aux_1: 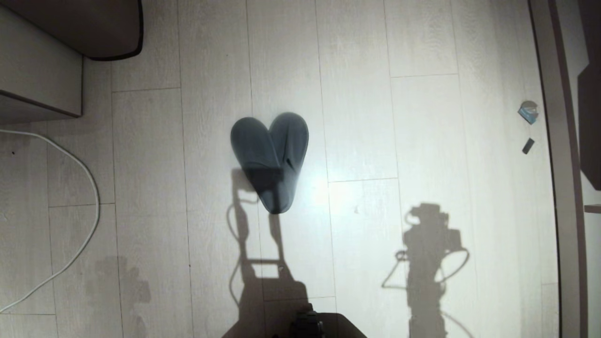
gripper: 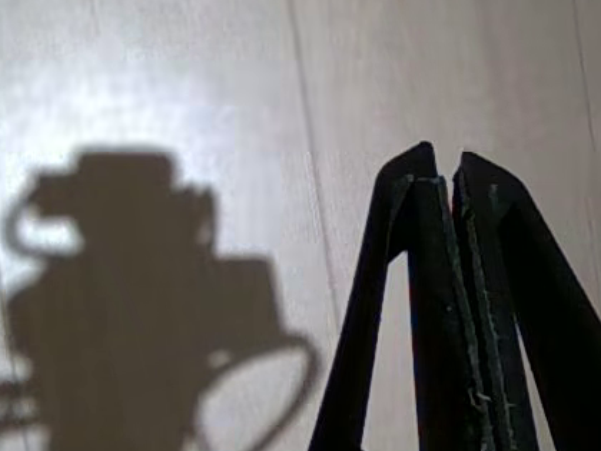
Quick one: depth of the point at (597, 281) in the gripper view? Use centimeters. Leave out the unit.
63.7
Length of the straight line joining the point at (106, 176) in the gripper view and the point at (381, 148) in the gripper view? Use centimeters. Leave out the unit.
17.4
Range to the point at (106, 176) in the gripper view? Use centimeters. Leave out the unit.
56.8
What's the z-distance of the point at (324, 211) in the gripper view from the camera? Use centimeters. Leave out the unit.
59.7
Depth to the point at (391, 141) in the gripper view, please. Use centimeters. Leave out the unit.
60.4
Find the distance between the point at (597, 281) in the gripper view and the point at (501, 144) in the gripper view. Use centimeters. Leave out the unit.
12.1
